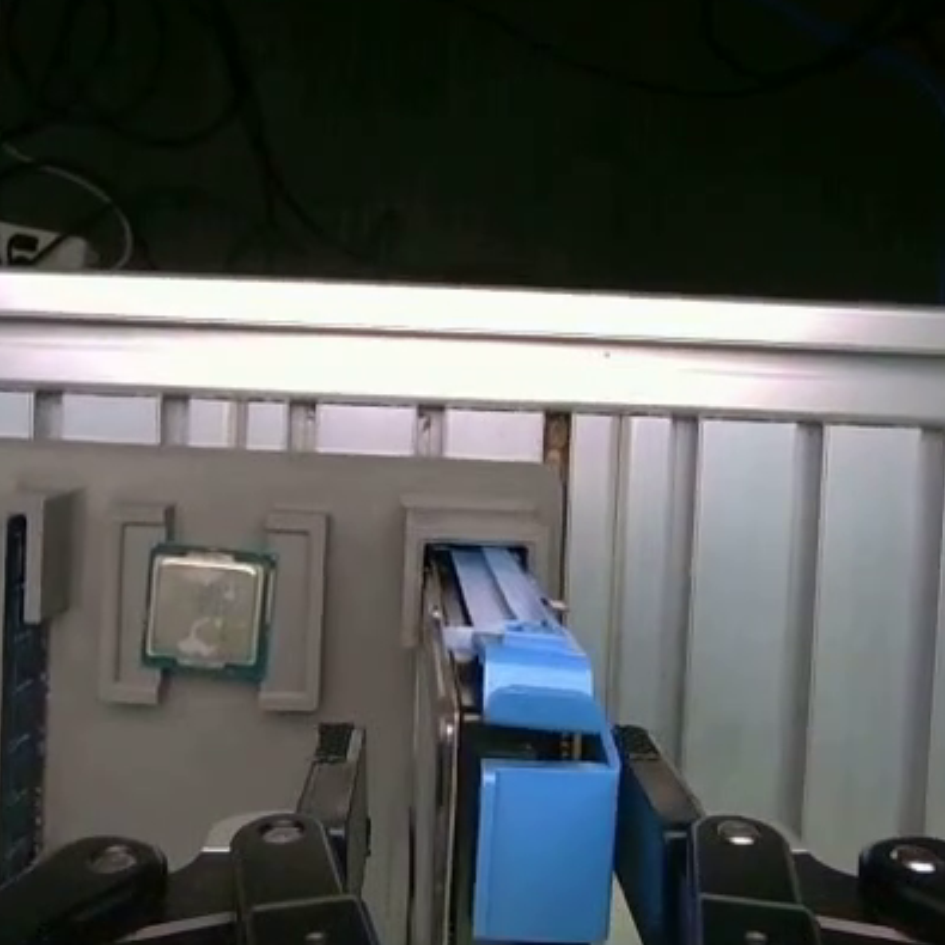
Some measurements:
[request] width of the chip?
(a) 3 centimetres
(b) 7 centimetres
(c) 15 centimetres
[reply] a
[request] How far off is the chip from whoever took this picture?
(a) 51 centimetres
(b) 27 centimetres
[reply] b
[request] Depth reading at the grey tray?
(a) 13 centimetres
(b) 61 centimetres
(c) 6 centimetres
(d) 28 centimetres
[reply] d
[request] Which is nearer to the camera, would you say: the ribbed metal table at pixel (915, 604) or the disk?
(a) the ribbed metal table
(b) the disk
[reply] b
